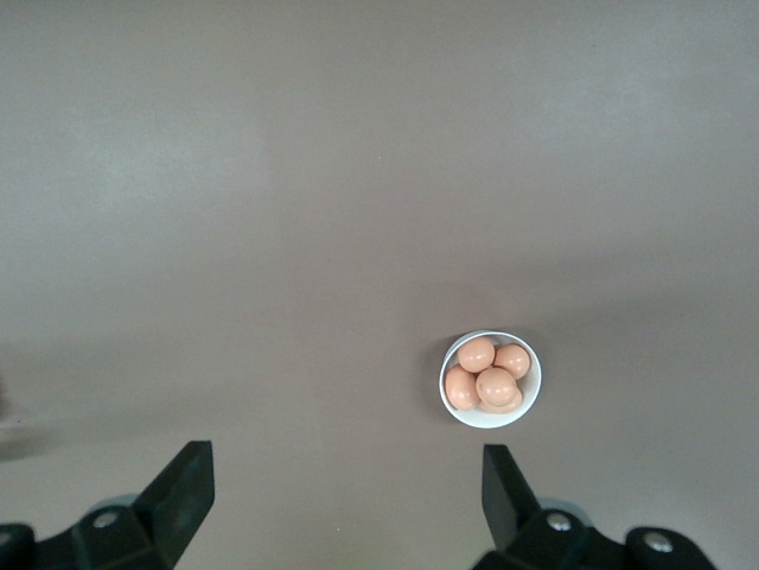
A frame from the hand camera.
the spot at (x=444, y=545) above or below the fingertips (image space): below
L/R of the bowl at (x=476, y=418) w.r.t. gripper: right
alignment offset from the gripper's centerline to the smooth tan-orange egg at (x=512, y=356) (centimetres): right: 16.3, down: 6.1
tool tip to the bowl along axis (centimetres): 35.5
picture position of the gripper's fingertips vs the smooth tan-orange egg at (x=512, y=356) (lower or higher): lower
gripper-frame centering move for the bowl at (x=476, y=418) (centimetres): right: 12.3, down: 13.6
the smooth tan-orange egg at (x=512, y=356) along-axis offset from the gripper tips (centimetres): 35.2
